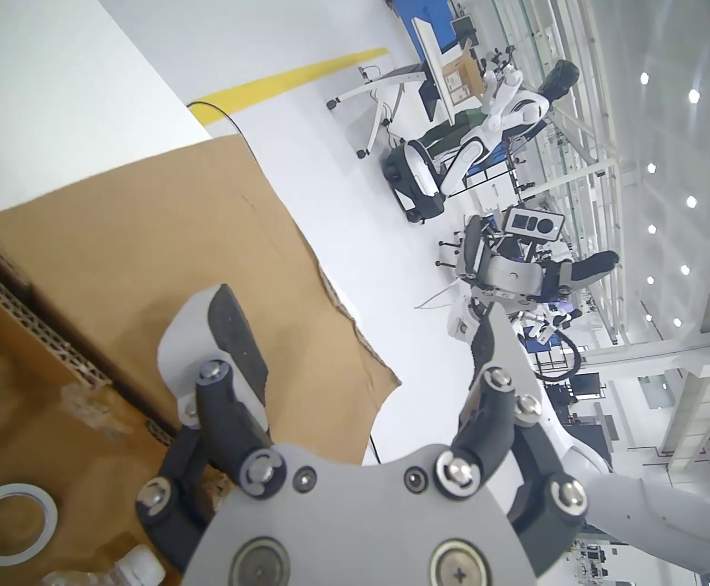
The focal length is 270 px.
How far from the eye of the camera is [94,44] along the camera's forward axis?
23.4 centimetres

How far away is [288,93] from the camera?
1662mm

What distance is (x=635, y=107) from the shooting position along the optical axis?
3.883m

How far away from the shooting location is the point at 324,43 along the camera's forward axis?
2.175 meters

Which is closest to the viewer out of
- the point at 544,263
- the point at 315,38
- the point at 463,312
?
the point at 544,263

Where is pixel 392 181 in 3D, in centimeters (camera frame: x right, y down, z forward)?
(30.1, -104.6, 244.8)

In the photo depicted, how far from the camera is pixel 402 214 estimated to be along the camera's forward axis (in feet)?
8.393

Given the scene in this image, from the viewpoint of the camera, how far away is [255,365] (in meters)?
0.106

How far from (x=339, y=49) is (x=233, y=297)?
10.477 ft

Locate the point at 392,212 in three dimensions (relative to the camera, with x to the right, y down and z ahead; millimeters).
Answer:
(296, -741, 2405)

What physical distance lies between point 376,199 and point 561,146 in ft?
15.659

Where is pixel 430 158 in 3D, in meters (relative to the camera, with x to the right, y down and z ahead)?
(0.645, -1.254, 2.440)

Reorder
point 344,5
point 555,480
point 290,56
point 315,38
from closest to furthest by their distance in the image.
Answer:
point 555,480 < point 290,56 < point 315,38 < point 344,5

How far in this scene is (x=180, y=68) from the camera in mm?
1076

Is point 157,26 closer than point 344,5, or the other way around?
point 157,26

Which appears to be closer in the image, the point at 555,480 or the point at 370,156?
the point at 555,480

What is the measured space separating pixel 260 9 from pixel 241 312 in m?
2.516

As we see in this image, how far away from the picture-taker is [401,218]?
251.7cm

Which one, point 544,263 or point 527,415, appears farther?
point 544,263

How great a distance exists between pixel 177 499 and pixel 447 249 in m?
3.452

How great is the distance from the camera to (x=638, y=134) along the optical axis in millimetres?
4052

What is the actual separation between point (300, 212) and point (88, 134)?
4.287ft

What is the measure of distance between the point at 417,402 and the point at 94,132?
1.971 meters
